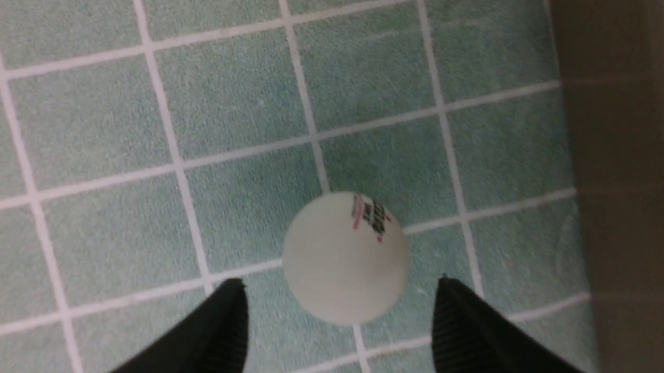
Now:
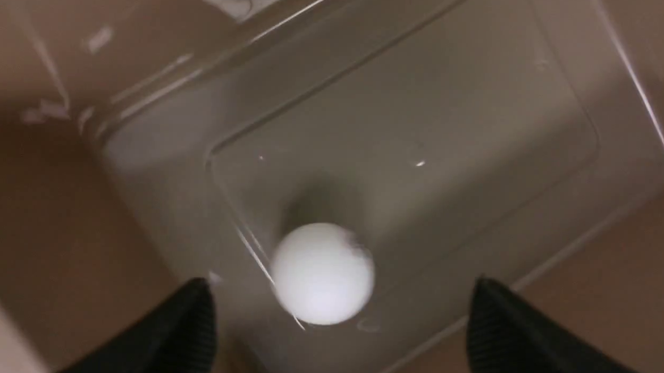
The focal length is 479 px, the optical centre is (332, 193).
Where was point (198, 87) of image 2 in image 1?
out of view
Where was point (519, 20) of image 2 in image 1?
out of view
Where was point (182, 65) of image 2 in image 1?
out of view
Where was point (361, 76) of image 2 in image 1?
out of view
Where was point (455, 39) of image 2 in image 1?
out of view
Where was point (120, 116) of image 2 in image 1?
out of view
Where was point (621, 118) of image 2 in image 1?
out of view
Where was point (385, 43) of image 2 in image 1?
out of view
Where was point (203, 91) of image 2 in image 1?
out of view
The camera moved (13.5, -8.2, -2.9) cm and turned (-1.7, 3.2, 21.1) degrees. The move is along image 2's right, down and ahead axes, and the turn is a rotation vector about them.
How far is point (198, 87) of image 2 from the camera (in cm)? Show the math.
Match in image 1: out of view, so can't triangulate
Depth ≈ 20.8 cm
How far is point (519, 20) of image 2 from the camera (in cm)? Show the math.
Match in image 1: out of view, so can't triangulate
Depth ≈ 23.7 cm
